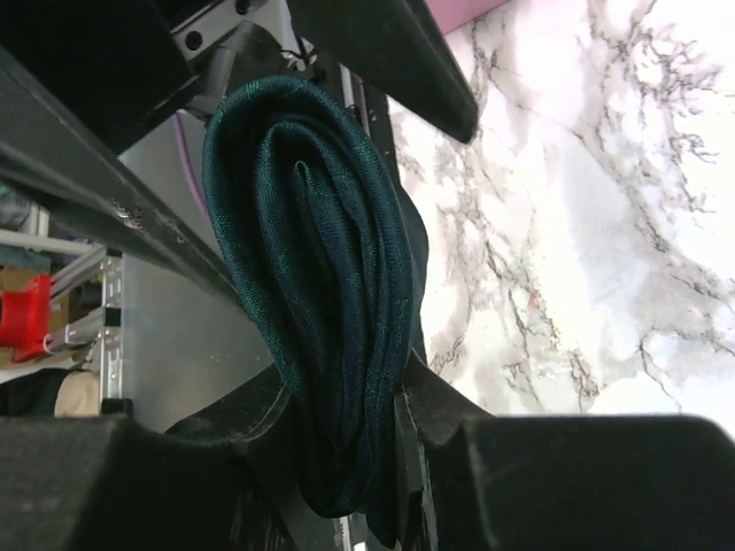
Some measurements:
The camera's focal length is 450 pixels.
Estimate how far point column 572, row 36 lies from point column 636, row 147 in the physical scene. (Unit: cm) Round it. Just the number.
10
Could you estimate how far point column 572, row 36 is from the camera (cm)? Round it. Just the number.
31
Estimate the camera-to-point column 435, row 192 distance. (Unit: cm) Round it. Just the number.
37
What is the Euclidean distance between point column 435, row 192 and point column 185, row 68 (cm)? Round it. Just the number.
25
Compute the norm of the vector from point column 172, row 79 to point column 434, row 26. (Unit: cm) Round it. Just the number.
8
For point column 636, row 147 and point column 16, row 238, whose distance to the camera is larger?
point column 16, row 238
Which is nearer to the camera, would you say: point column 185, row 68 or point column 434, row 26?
point column 434, row 26
